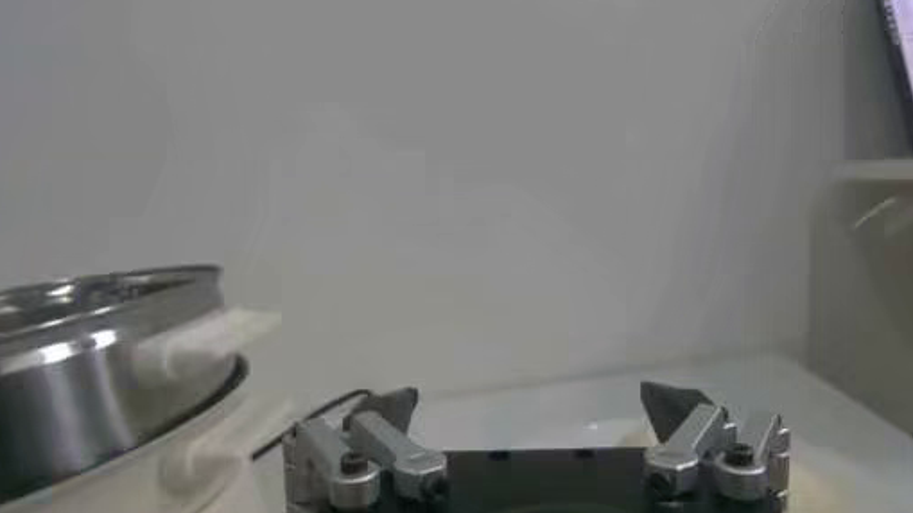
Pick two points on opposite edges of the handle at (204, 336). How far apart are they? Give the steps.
True size ≈ 2.9 cm
Edges: (198, 320), (216, 366)
Size in the image = √((216 − 198)² + (366 − 320)²) = 49 px
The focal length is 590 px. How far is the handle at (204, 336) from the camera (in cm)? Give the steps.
Depth = focal length × true size ÷ size in the image = 590 × 2.9 ÷ 49 = 34.9 cm
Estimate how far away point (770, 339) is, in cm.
80.9
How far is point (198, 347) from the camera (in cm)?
33.4
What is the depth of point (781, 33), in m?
0.747
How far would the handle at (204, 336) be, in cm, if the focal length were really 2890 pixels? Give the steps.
Depth = focal length × true size ÷ size in the image = 2890 × 2.9 ÷ 49 = 171.0 cm
